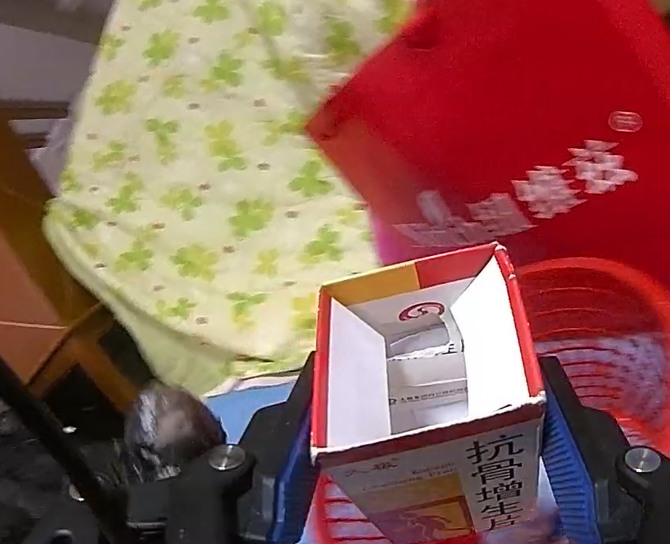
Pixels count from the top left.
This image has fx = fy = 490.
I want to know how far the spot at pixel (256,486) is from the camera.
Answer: 0.081 metres.
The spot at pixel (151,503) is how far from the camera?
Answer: 0.077 metres.
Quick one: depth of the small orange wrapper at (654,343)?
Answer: This photo doesn't show any small orange wrapper.
